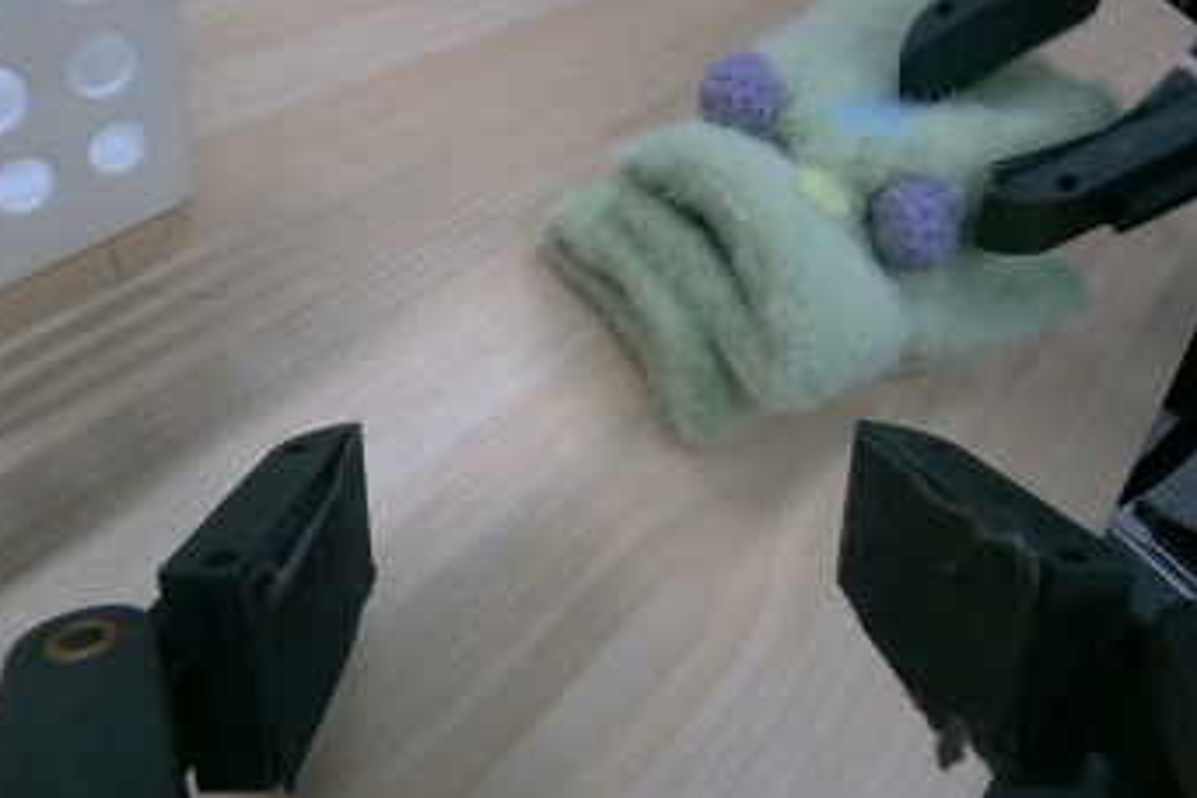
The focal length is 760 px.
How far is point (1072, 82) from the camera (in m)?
0.153
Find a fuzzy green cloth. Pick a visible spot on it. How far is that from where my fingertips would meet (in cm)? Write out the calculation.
Where the fingertips would meet: at (614, 467), depth: about 11.4 cm
Fuzzy green cloth: at (778, 267), depth: about 12.8 cm
Ahead = object depth - fingertip depth = 12.8 - 11.4 = 1.4 cm
Right of the fingertips: about 2.9 cm
Down from the fingertips: about -3.3 cm
Distance = sqrt(ahead^2 + right^2 + down^2) = sqrt(1.4^2 + 2.9^2 + (-3.3)^2) = 4.6 cm
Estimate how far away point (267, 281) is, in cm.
13.9
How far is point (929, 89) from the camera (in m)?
0.149
